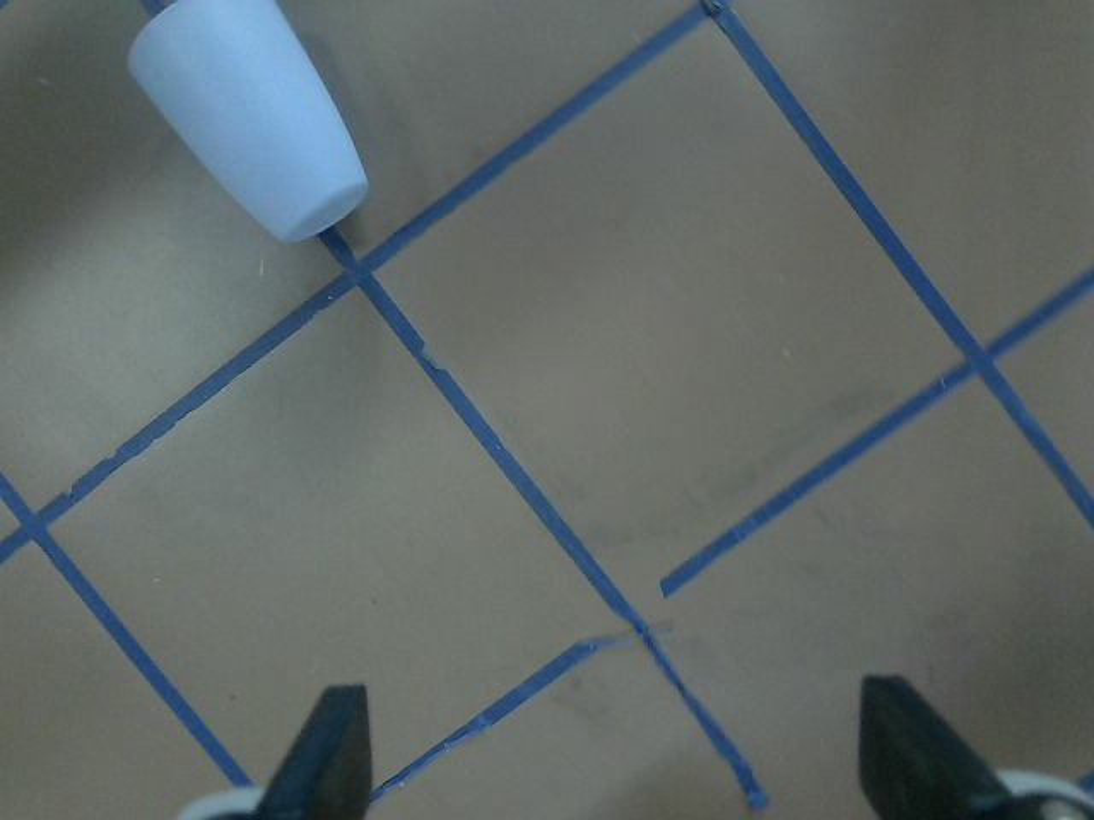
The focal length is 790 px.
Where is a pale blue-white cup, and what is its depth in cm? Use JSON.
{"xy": [226, 69], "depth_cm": 35.9}
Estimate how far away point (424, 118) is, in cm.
43.1
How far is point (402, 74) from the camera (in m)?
0.429
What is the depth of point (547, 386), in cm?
43.8
